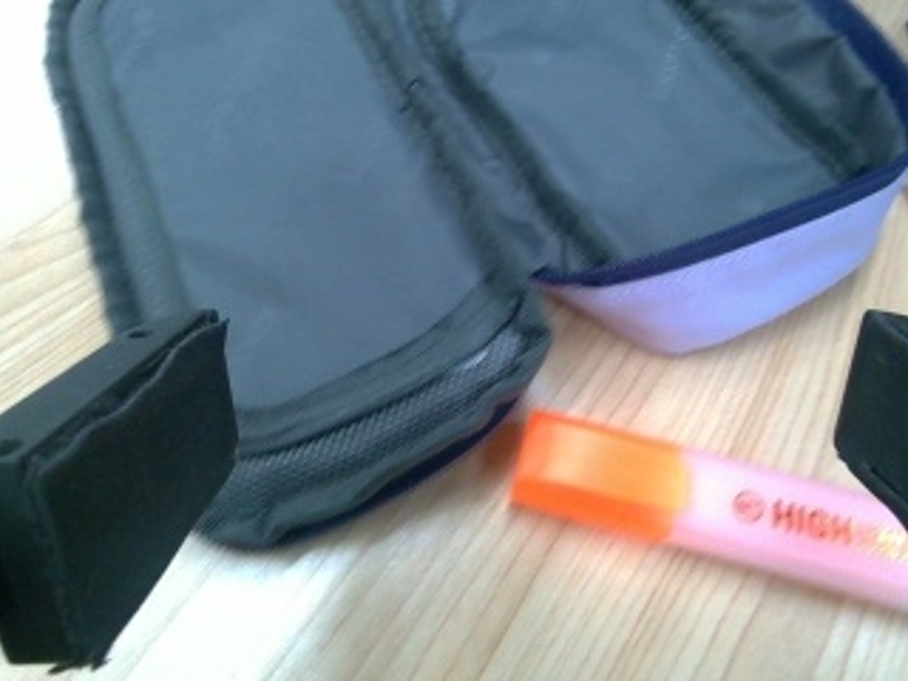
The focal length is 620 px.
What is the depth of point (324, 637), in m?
0.141
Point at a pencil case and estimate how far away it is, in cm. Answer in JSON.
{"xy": [373, 168], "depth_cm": 16.9}
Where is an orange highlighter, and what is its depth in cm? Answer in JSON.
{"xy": [781, 523], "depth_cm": 14.7}
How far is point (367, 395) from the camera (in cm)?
14.4
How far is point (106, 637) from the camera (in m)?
0.061
